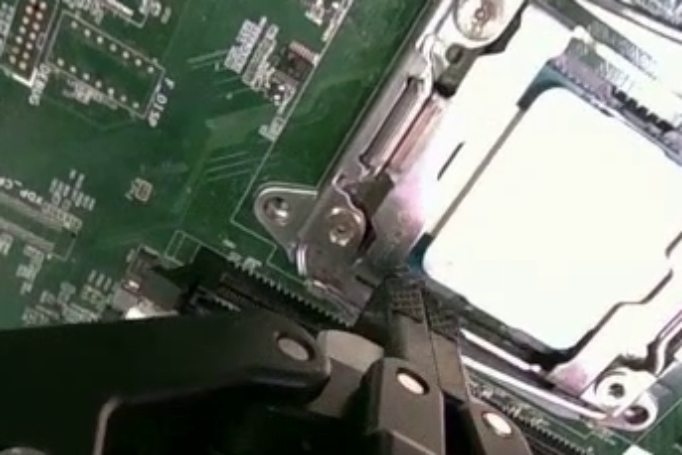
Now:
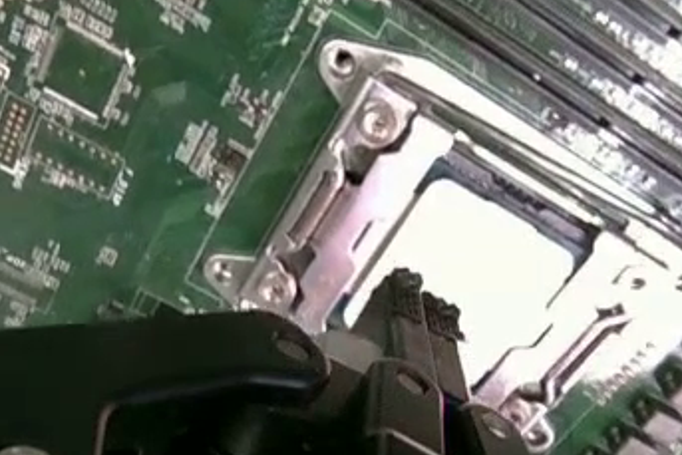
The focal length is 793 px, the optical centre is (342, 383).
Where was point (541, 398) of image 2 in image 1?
[648, 365]
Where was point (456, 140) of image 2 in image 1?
[573, 38]
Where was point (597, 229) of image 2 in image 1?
out of view
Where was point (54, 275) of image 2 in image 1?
[76, 213]
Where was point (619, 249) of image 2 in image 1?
out of view
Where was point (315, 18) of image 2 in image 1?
out of view
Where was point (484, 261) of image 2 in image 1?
[597, 193]
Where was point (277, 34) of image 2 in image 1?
out of view
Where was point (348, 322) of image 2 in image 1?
[427, 270]
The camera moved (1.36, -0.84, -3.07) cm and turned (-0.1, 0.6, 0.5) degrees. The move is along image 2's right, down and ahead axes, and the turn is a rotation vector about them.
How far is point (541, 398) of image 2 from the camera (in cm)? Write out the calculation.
Same point in image 1: (648, 365)
Lens distortion: small
Without the rotation = (648, 365) rotated by (0.1, -0.6, -0.5) degrees = (638, 361)
Parallax in x = 638 - 541 = 97 px
Pixels from centre = 638 - 342 = 296 px
Depth = (focal length × move right - pixels from centre × move ahead) / parallax = (793 × 1.36 - 296 × (-3.07)) / 97 = (1078.48 - (-908.72)) / 97 = 1987.2 / 97 = 20.5 cm
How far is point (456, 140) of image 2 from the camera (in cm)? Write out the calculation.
Same point in image 1: (573, 38)
Lens distortion: small
Without the rotation = (573, 38) rotated by (0.1, -0.6, -0.5) degrees = (561, 35)
Parallax in x = 561 - 456 = 105 px
Pixels from centre = 561 - 342 = 219 px
Depth = (focal length × move right - pixels from centre × move ahead) / parallax = (793 × 1.36 - 219 × (-3.07)) / 105 = (1078.48 - (-672.33)) / 105 = 1750.81 / 105 = 16.7 cm
